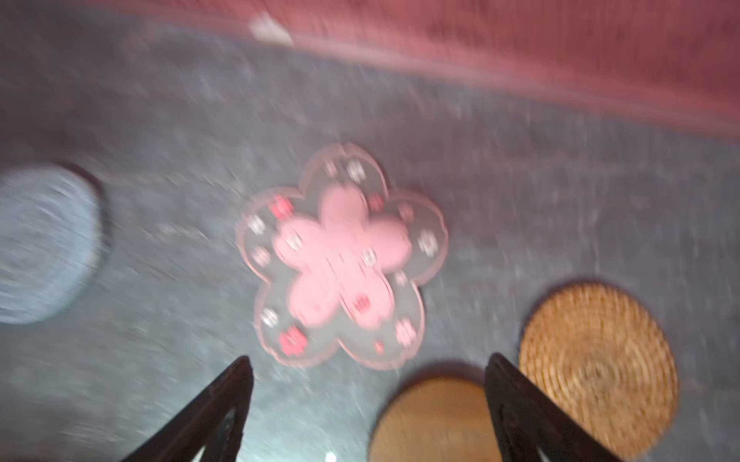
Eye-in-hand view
If the gripper's lateral error is its position minus the tan rattan round at (596, 367)'s, with rightward positive in the camera view, is that error negative or positive?
A: positive
B: negative
B
To separate the tan rattan round at (596, 367) from the gripper, is it good advice to move the tan rattan round at (596, 367) toward the camera image's right?
A: yes
B: no
A
